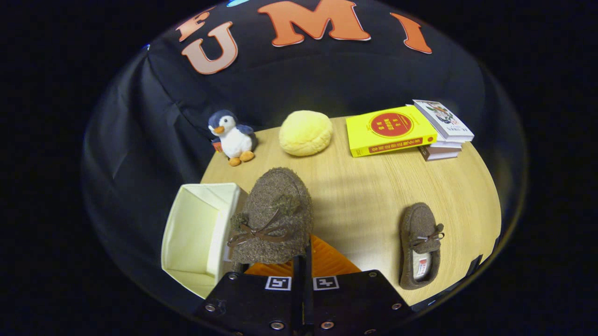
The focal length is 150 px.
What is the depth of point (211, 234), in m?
0.367
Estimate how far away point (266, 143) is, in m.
0.583
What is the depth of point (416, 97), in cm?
45.0
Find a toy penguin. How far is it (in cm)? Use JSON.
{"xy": [232, 136], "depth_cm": 48.3}
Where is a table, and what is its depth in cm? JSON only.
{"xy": [364, 196], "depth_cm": 36.2}
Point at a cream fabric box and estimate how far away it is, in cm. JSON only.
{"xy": [198, 233], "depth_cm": 32.1}
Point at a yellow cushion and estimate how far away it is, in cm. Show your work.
Pixel: (305, 133)
Opposite edges: (278, 133), (332, 133)
Apparent size = 332 - 278 = 54 px
True size ≈ 16.0 cm
Depth = focal length * true size / apparent size = 150 * 16.0 / 54 = 44.4 cm
